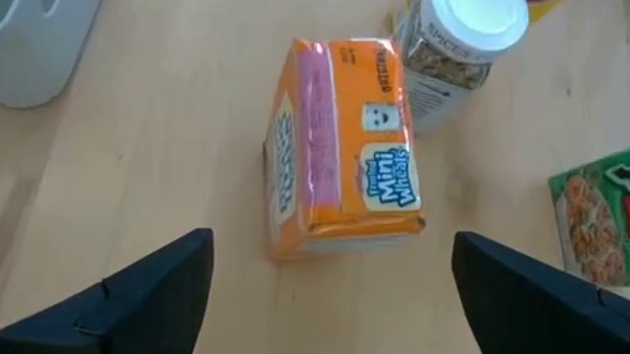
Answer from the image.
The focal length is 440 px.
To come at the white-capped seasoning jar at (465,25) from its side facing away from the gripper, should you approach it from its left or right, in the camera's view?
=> right
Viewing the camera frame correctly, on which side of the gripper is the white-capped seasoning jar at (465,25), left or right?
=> right
